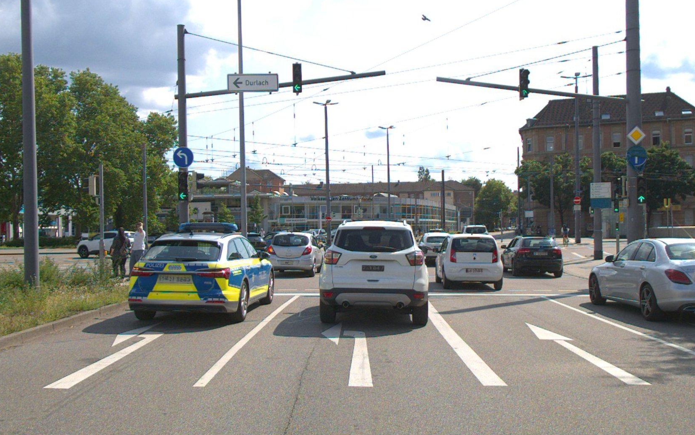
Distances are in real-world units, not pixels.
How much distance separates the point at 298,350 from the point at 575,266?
77.7 feet

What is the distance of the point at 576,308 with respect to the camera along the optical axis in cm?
1411

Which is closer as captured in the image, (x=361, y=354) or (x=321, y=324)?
(x=361, y=354)

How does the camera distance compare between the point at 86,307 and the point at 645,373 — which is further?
the point at 86,307

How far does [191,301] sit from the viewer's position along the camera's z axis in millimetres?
10279

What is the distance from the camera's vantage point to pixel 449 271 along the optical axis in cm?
1832

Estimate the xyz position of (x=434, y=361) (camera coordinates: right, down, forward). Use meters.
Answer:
(1.03, 1.62, 8.07)

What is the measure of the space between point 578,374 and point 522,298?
896 centimetres

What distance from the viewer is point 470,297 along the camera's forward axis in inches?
648

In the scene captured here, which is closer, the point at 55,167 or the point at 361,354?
the point at 361,354

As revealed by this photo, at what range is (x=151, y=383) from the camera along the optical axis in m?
6.74

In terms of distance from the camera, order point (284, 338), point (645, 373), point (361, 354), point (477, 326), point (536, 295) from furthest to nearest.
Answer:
point (536, 295), point (477, 326), point (284, 338), point (361, 354), point (645, 373)

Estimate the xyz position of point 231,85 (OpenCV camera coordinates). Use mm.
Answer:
(-3419, -3706, 20062)

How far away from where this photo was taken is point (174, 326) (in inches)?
423

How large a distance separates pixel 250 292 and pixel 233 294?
126 centimetres

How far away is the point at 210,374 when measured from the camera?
721 centimetres

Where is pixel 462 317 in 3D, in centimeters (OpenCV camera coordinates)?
(211, 174, 1246)

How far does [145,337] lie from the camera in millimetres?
9730

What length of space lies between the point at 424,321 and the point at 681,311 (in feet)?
14.6

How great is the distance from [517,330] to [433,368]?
3659mm

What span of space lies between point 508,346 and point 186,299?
4.77m

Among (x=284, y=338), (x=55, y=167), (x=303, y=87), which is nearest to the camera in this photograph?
(x=284, y=338)

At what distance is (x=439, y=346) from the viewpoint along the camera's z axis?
913 cm
